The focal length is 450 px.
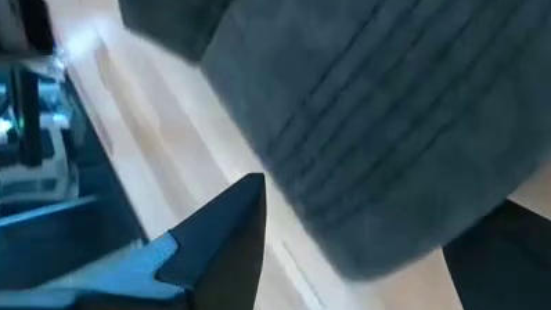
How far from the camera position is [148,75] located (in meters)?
0.284

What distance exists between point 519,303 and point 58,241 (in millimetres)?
2548

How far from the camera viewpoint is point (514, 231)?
0.234 ft

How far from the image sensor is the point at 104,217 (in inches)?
97.38

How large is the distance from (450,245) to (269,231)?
12.3 cm

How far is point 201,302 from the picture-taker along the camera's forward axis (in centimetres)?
6.6

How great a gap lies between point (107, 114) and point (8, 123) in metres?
0.338

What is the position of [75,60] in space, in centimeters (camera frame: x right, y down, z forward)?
(-17.9, -8.6, 41.9)

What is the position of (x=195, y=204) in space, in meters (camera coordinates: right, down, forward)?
(-0.045, 0.028, 0.270)

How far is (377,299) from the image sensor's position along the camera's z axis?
0.159 m

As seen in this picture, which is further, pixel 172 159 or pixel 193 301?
pixel 172 159

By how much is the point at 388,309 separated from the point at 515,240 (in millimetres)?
95

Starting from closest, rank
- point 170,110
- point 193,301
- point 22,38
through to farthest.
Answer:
point 193,301
point 22,38
point 170,110

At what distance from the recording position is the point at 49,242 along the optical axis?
232.3cm

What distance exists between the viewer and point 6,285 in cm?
215.3

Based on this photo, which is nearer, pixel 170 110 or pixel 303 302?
pixel 303 302

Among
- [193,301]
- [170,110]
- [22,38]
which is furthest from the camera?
[170,110]

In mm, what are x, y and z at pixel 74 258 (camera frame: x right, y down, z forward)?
(-956, 488, 2291)

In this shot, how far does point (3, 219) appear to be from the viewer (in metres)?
2.342

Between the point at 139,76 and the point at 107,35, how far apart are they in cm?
5.9

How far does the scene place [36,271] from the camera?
87.15 inches

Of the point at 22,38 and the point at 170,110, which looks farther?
the point at 170,110

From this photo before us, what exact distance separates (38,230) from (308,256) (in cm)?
248.7
